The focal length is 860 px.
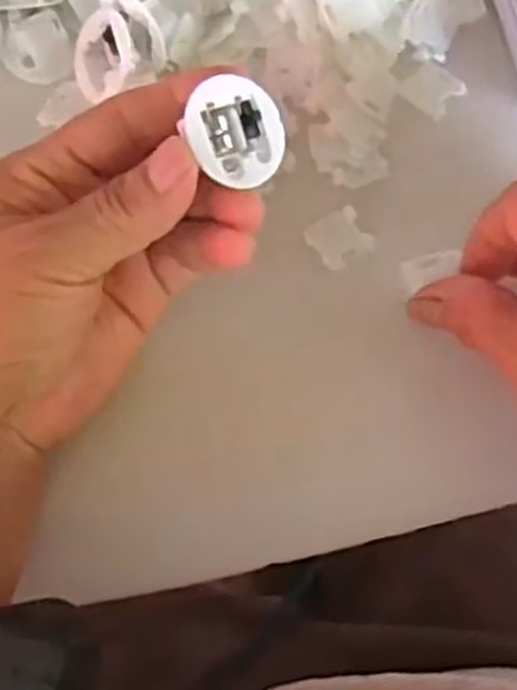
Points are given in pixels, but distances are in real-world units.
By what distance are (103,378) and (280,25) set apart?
0.499 ft

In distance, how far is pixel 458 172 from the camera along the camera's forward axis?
0.331m

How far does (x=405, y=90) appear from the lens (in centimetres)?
34.0

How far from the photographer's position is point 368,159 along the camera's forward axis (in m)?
0.330

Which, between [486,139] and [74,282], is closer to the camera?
[74,282]

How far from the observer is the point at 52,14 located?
340 millimetres

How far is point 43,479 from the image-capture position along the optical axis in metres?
0.290

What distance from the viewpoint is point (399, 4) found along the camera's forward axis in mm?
338

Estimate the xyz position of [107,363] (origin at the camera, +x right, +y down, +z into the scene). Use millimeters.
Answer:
(-51, 6, 289)

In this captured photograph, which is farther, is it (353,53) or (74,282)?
(353,53)

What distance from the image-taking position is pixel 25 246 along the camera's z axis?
0.255m

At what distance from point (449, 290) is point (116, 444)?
0.127 metres

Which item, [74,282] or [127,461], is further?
[127,461]

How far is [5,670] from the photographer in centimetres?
24.2

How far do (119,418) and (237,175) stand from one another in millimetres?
99

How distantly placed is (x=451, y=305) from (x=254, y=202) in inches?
3.03

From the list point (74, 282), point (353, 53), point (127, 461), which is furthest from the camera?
point (353, 53)

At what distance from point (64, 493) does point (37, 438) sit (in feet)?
0.096

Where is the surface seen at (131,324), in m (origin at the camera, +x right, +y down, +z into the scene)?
(-0.043, -0.007, 0.293)

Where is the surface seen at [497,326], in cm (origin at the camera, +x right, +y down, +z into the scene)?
(7.7, -0.6, 28.0)

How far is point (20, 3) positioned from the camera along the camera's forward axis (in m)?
0.333

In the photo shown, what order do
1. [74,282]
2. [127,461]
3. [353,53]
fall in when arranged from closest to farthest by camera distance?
[74,282] → [127,461] → [353,53]

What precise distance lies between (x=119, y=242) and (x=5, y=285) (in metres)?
0.035
